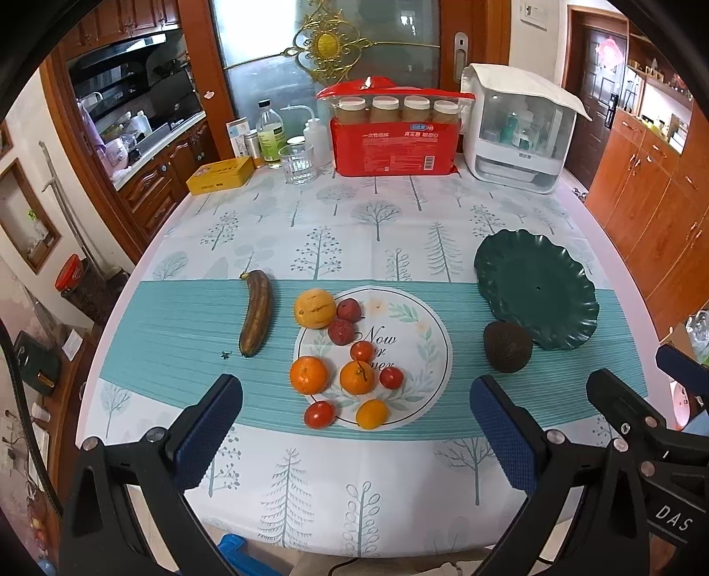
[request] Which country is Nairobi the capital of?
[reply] Kenya
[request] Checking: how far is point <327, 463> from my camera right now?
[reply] The depth is 26.3 cm.
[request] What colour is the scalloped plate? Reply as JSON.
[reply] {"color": "dark green"}
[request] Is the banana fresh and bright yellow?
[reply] No, it's mostly brown.
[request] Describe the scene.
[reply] A table with a tree-patterned cloth and a teal band across it holds assorted fruit, some of it on a round printed mat. Bottles, a red package and a white container stand at the back, with wooden cabinets and a kitchen area beyond. Black gripper parts show along the bottom and right edges.
